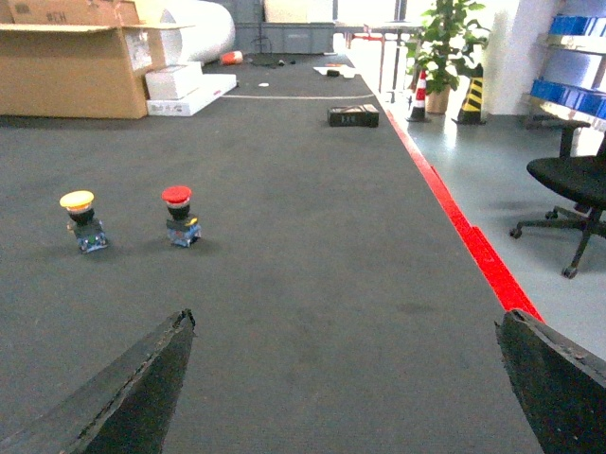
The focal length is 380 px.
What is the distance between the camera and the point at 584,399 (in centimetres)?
7.5

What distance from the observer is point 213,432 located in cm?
30.2

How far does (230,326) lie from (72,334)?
0.527 feet

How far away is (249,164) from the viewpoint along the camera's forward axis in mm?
835

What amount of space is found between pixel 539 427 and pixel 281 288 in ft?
1.255

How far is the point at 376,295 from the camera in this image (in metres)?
0.449

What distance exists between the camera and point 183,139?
98.0cm

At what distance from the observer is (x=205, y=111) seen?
1245 millimetres

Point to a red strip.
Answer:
(454, 218)

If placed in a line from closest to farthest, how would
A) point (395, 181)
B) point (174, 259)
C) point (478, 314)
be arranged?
1. point (478, 314)
2. point (174, 259)
3. point (395, 181)

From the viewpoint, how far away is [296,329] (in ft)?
1.305

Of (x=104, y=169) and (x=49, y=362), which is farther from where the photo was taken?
(x=104, y=169)

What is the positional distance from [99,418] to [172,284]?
0.419 metres

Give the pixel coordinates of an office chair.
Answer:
(578, 189)

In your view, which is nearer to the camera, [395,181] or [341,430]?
[341,430]

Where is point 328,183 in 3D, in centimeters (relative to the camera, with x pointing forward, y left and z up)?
(74.5, -3.7, 9.9)

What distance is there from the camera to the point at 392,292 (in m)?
0.453

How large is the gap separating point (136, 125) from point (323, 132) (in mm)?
537

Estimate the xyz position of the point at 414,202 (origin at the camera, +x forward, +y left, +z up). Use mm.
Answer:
(677, -187, 57)
